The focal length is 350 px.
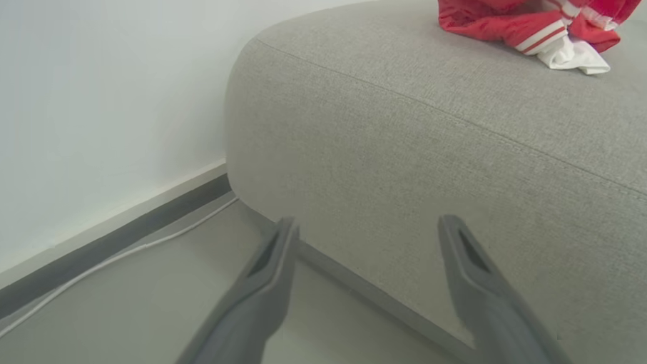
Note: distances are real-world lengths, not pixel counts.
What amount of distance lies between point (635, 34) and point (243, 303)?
2.539ft

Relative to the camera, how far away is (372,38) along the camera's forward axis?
378 mm

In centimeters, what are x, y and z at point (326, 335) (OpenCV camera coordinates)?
(0.5, 21.5, 48.0)

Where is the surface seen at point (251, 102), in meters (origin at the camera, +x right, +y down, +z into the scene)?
(-0.080, -0.092, 0.423)

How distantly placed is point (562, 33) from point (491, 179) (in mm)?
166

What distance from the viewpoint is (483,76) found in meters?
0.310

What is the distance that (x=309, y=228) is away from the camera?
433mm

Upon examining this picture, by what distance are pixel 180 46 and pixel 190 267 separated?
1.073 ft

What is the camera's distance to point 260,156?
44.0cm

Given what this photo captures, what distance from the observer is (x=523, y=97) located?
0.286 m

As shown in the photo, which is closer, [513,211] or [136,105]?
[513,211]

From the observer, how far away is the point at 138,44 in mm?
486

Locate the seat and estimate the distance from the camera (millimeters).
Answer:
(488, 163), 271 millimeters

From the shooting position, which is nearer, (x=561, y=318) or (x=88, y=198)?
(x=561, y=318)

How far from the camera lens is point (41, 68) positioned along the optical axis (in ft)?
1.375

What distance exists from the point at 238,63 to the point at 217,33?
15.7 cm

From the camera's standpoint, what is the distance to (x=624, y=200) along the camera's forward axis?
223 millimetres

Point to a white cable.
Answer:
(100, 265)

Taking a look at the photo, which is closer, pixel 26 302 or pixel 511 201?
pixel 511 201
